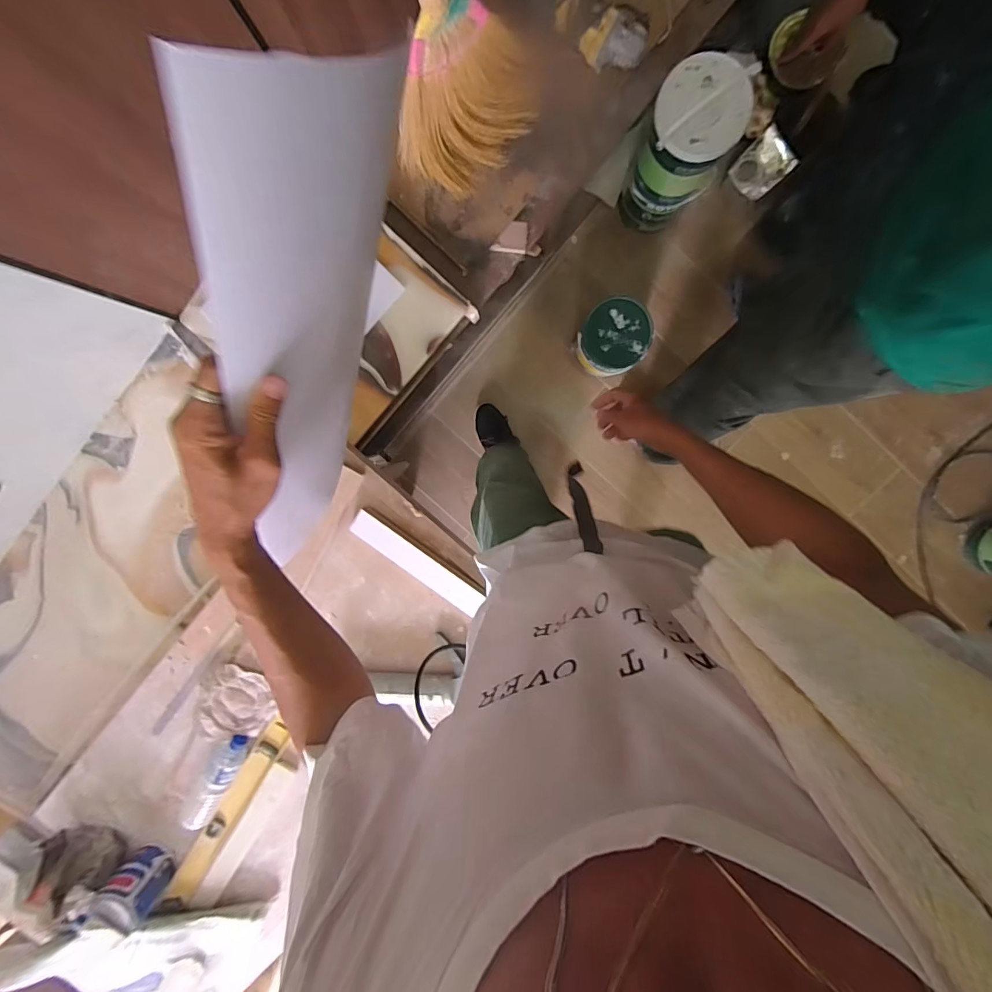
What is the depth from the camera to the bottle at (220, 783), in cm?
92.4
